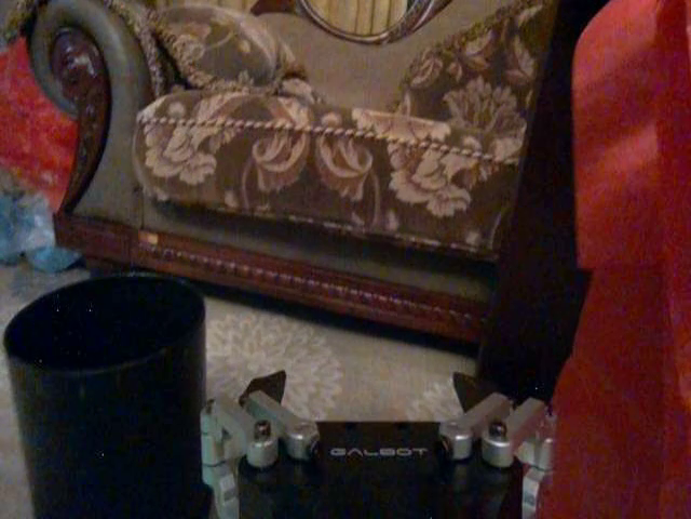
Q: Not the pixel distance, the real one: how far is point 256,100 from point 248,284?
A: 37.3 cm.
Q: Is point 177,431 less than 20 cm out from the lens?
A: Nope.
Q: Between point 87,443 and point 344,289, how far is it?
A: 64.2 cm.
Q: In this photo, does point 87,443 lie less than 20 cm from the point the shot was taken from?
A: Nope.
Q: Is point 344,289 at a shallower depth than point 153,310?
A: Nope.
